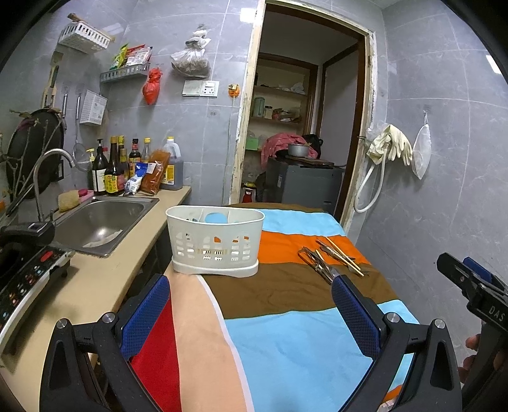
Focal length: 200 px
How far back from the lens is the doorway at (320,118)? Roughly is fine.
about 1850 mm

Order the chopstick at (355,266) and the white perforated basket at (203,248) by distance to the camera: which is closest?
the white perforated basket

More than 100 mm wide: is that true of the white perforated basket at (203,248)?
yes

